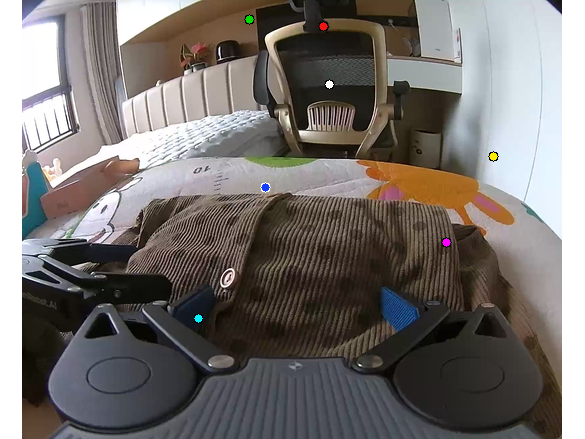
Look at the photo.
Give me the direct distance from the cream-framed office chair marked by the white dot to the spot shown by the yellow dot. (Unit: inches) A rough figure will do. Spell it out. Thirty inches
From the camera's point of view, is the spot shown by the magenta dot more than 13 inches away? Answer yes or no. No
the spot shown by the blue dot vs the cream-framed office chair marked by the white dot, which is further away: The cream-framed office chair marked by the white dot
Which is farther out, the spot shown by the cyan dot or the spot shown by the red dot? The spot shown by the red dot
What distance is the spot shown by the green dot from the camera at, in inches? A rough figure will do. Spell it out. Fifty-eight inches
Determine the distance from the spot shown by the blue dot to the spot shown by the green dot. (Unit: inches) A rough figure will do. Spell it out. Eighty inches
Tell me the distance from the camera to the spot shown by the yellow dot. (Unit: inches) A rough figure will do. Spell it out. Thirty-one inches
